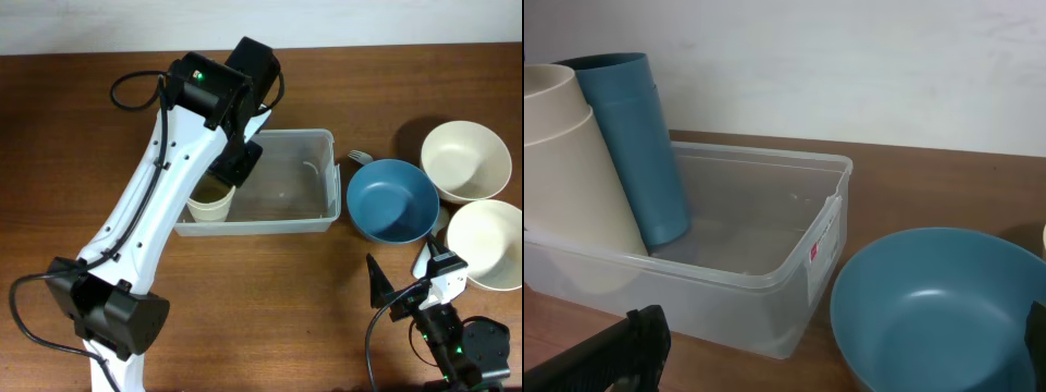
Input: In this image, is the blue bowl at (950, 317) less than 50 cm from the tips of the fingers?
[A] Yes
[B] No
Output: [A]
